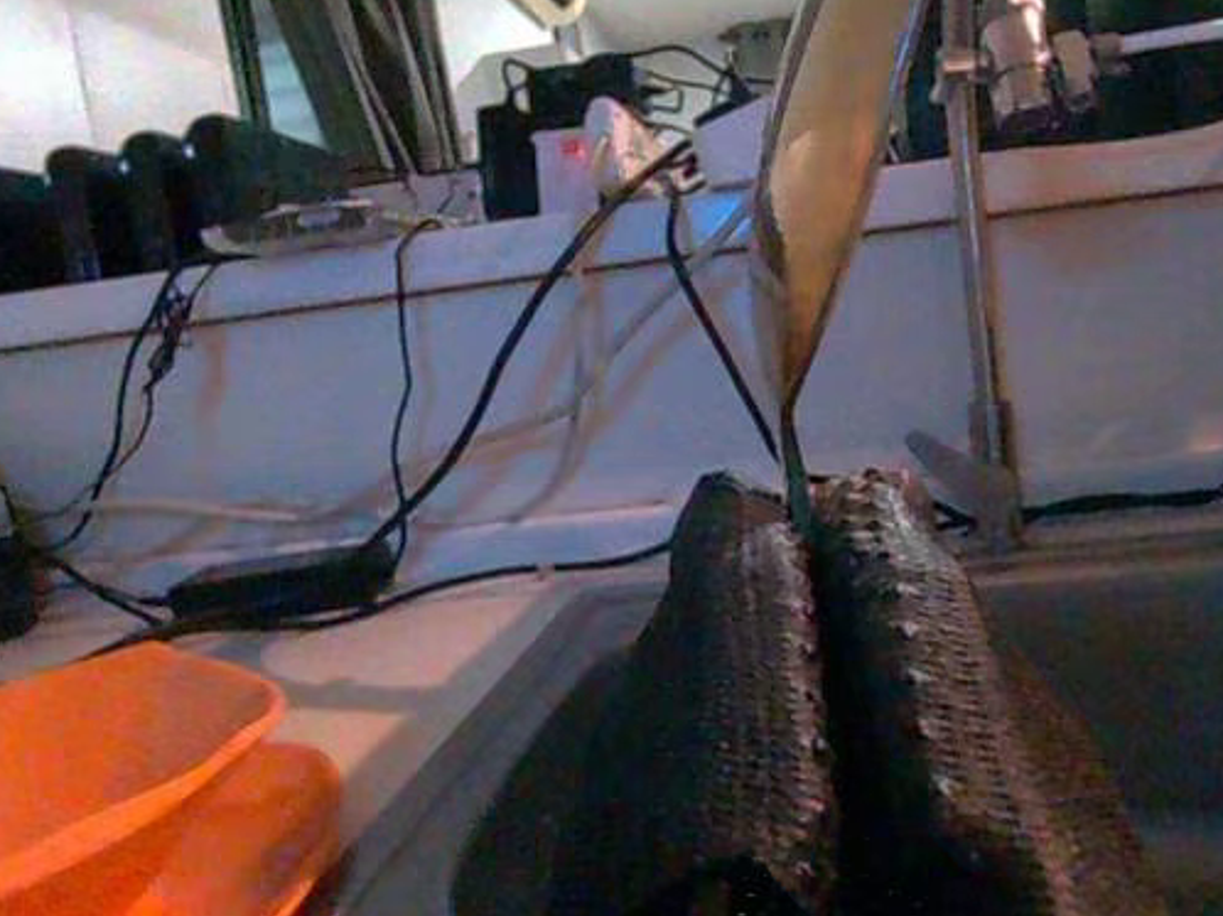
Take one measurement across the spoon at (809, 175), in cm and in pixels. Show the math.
Physical size ≈ 1.2 cm
Endpoints: (762, 164), (872, 191)
Size in pixels = √((872 - 762)² + (191 - 164)²) = 113 px
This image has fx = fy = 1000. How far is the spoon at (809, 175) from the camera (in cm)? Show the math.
Distance = focal length · physical size / size in pixels = 1000 · 1.2 / 113 = 10.6 cm
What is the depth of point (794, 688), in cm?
6.5
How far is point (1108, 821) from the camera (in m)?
0.06
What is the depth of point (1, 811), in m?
0.32
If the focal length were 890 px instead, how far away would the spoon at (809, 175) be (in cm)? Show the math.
Distance = focal length · physical size / size in pixels = 890 · 1.2 / 113 = 9.5 cm
